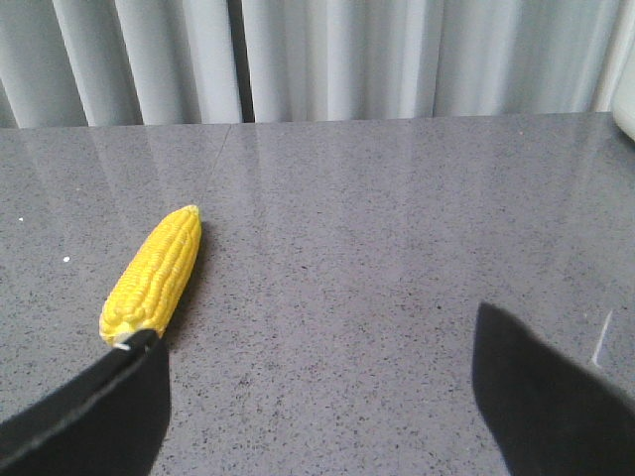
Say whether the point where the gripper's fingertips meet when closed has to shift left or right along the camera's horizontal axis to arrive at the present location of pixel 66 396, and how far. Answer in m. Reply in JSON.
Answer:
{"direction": "left", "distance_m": 0.045}

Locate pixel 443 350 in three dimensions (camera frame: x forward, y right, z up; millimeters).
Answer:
(367, 96, -93)

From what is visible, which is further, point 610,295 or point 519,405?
point 610,295

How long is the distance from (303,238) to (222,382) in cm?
18.2

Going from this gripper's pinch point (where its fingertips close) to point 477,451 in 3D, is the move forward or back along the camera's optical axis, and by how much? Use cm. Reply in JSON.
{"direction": "forward", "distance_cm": 18.4}

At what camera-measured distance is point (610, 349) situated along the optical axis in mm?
363

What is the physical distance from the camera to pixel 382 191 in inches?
22.24

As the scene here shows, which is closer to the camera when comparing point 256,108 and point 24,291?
point 24,291

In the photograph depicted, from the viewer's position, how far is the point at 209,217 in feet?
1.741

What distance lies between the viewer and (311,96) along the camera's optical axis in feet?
2.461

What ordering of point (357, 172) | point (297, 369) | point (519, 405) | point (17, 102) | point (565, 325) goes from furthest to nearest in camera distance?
1. point (17, 102)
2. point (357, 172)
3. point (565, 325)
4. point (297, 369)
5. point (519, 405)

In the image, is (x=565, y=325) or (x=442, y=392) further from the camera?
(x=565, y=325)

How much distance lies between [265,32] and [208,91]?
0.407 ft

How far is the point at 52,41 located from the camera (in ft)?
2.334

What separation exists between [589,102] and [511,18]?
0.614 ft

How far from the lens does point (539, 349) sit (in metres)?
0.095

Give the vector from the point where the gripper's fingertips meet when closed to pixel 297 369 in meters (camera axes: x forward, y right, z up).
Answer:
(0.240, -0.016, -0.072)

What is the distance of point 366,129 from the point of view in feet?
2.352

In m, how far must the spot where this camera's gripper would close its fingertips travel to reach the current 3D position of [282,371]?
0.251

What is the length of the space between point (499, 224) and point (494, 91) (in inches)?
12.48

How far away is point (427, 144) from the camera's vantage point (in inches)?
26.30

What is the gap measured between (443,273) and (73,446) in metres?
0.396

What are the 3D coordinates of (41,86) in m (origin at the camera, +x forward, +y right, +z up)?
(0.741, -0.411, 0.210)

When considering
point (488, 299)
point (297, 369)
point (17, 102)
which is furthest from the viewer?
point (17, 102)

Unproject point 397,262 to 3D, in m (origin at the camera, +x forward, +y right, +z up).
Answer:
(0.456, 0.077, -0.033)

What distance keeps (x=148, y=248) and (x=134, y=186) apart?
8.51 inches

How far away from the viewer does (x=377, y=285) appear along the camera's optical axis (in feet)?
1.413
